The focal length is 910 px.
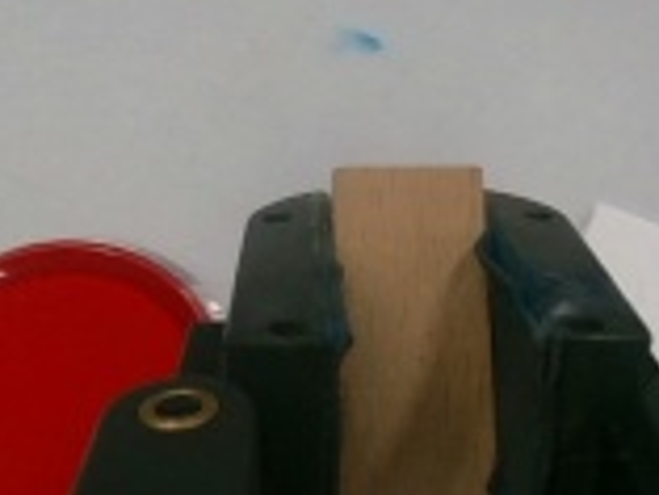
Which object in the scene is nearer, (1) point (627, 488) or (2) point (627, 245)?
(1) point (627, 488)

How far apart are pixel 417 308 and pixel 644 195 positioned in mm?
132

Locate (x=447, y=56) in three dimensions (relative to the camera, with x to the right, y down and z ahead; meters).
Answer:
(0.030, -0.048, 0.237)

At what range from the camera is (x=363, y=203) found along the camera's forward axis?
0.338ft

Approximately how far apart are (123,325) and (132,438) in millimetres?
124

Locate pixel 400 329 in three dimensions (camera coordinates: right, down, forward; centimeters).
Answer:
(0.8, 0.9, 9.9)

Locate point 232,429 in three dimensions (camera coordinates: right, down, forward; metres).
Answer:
(-0.008, 0.015, 0.073)

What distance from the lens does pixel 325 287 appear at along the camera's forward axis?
0.090 metres

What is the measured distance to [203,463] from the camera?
0.227 feet

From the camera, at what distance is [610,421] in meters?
0.082

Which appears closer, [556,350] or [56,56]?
[556,350]

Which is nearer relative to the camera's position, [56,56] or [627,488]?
[627,488]

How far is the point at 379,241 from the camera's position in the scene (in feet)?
0.333

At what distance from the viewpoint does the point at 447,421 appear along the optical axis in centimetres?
9.7

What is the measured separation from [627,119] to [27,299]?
146mm

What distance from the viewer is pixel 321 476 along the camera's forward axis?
8.2cm

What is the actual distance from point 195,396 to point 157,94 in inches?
6.76

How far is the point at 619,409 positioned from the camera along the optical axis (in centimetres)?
8.1

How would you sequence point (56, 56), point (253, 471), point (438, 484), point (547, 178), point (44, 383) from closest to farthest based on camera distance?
point (253, 471)
point (438, 484)
point (44, 383)
point (547, 178)
point (56, 56)

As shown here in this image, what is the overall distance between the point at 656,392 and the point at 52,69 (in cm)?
20.3

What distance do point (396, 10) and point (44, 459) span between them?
144mm

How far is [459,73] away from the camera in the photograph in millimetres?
235

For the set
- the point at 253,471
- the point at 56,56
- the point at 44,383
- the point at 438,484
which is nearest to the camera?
the point at 253,471
